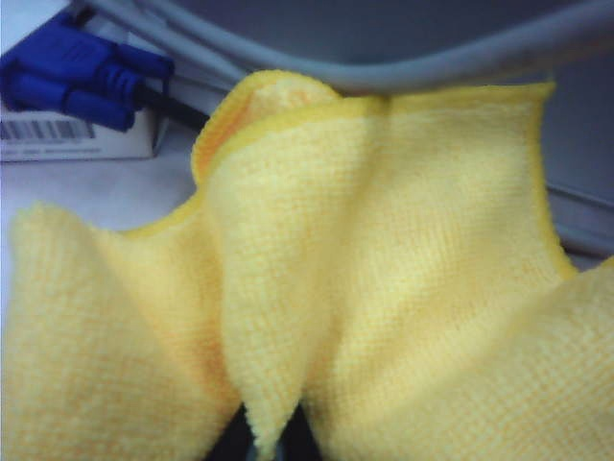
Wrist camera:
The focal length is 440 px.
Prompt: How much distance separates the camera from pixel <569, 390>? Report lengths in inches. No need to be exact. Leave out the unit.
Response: 4

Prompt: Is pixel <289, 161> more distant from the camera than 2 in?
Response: Yes.

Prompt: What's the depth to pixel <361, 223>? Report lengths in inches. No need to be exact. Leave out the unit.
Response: 5

